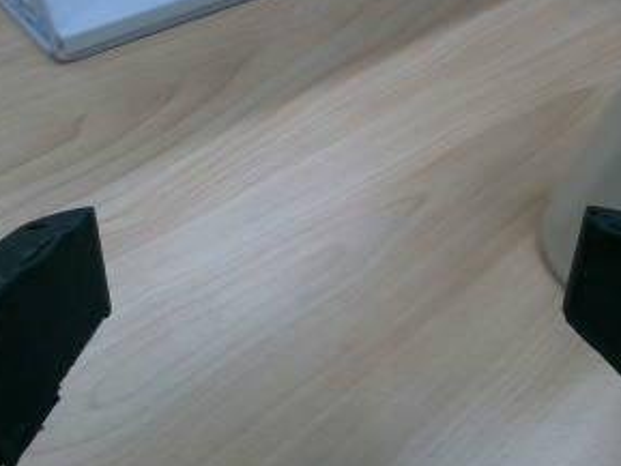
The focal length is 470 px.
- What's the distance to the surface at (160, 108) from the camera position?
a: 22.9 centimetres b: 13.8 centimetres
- a: 22.9 centimetres
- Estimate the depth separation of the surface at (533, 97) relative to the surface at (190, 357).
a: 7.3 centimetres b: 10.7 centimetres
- b: 10.7 centimetres
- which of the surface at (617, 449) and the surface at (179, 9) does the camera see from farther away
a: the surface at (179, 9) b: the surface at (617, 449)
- a: the surface at (179, 9)
